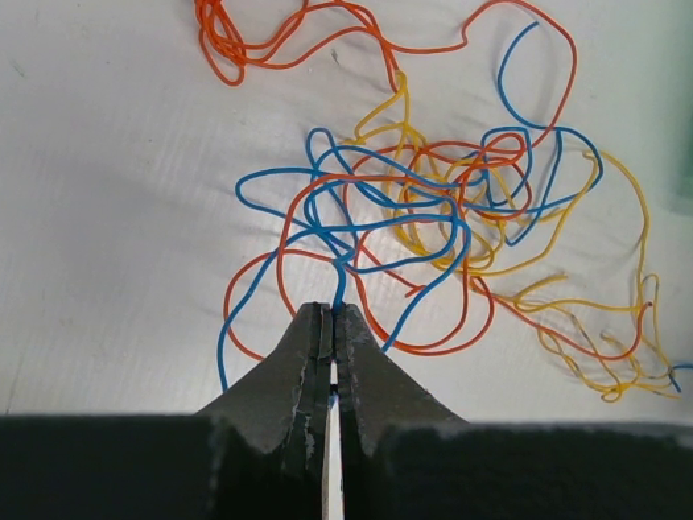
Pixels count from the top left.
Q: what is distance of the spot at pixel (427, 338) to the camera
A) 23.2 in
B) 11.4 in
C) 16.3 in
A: B
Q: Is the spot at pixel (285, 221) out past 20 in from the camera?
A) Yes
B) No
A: B
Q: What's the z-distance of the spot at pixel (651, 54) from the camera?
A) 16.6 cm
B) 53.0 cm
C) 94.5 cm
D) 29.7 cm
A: D
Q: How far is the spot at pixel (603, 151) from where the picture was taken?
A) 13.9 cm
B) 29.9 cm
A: B
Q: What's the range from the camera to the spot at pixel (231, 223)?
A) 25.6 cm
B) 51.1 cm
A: A
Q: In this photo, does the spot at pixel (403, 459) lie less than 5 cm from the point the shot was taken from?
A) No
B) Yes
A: B
